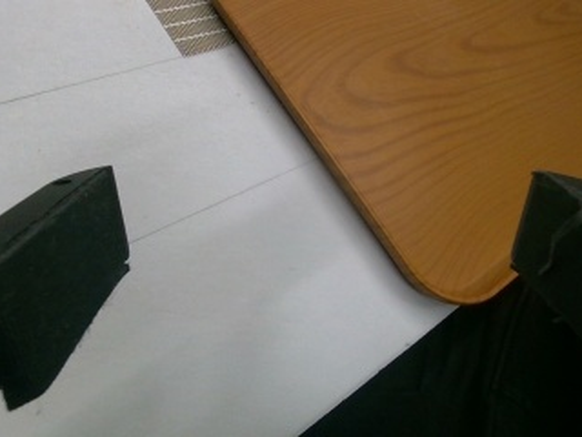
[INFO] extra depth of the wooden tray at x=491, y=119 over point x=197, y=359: 0.105 m.
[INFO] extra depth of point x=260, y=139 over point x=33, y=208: 0.149 m.
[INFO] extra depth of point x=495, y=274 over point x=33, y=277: 0.149 m.
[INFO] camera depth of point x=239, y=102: 0.223 m.
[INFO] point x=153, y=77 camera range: 0.215 m.
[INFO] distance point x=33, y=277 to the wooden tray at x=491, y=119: 0.280 m.
